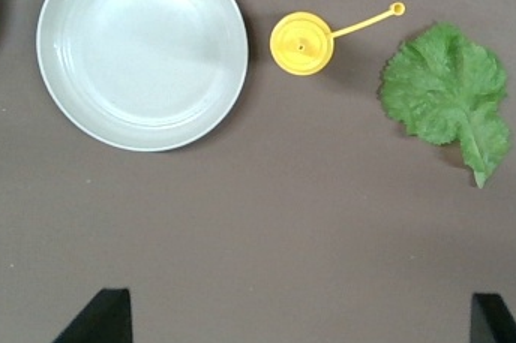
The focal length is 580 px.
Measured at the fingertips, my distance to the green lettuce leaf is 43.2 cm.
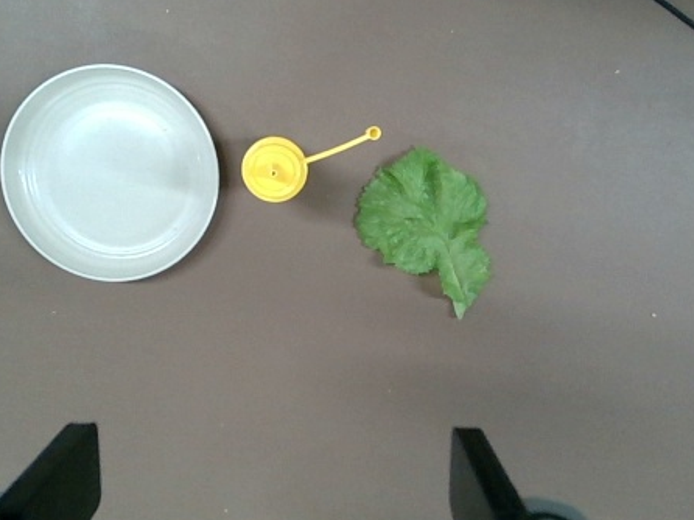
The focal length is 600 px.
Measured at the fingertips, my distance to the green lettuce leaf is 43.4 cm.
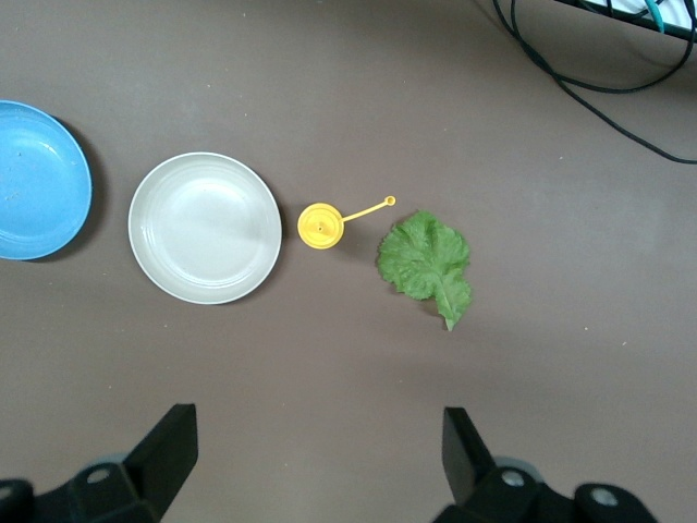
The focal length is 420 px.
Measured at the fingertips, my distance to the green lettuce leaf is 43.4 cm.
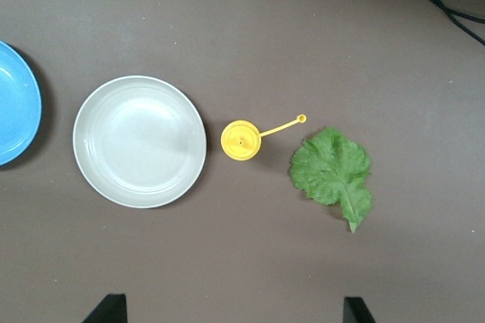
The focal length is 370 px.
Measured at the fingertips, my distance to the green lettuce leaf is 43.7 cm.
